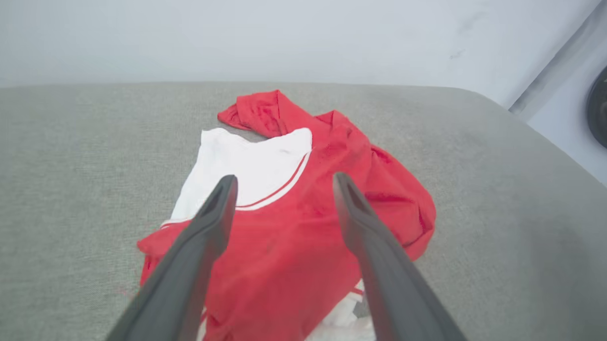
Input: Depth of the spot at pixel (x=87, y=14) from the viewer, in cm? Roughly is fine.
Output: Around 40 cm
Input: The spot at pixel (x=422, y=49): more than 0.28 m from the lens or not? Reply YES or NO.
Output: YES
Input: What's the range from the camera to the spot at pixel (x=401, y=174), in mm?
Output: Around 258 mm
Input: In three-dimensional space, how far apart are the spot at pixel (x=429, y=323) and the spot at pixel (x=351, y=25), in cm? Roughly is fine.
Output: Around 64 cm
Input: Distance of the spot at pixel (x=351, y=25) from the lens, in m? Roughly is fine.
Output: Around 0.56 m
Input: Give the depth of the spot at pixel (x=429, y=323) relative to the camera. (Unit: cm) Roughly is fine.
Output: Around 5 cm
